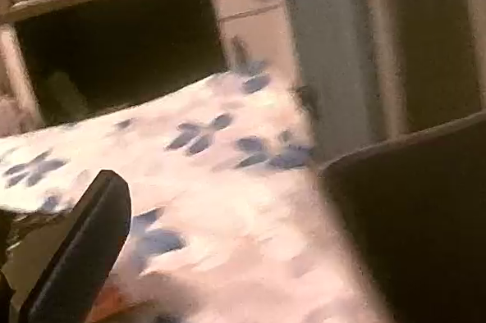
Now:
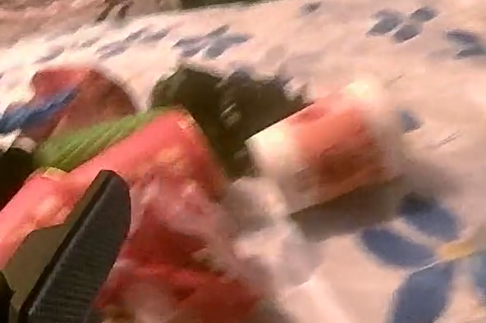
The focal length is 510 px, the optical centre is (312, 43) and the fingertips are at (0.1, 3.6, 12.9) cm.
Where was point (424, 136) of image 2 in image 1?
[185, 256]
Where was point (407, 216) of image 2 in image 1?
out of view
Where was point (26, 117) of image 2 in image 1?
out of view
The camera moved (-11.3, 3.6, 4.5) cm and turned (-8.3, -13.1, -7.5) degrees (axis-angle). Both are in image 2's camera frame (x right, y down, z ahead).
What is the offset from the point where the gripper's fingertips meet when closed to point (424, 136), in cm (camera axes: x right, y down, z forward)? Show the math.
Same point in image 1: (185, 256)
Lens distortion: too large to triangulate
Estimated depth ≈ 37.2 cm
Right of the camera ≈ 8.4 cm
Down from the camera ≈ 7.0 cm
From the fingertips = (right, down, depth) - fingertips = (8.4, 7.0, 37.2) - (0.1, 3.6, 12.9) = (8.3, 3.4, 24.3) cm
If I closed now, would that point be between the fingertips? no
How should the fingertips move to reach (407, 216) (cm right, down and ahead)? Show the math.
Same point in image 1: out of view, so can't triangulate
Estimated depth ≈ 29.1 cm
Right of the camera ≈ 5.8 cm
Down from the camera ≈ 10.4 cm
From the fingertips = (right, down, depth) - fingertips = (5.8, 10.4, 29.1) - (0.1, 3.6, 12.9) = (5.7, 6.8, 16.2) cm
If I closed now, would that point be between the fingertips? no
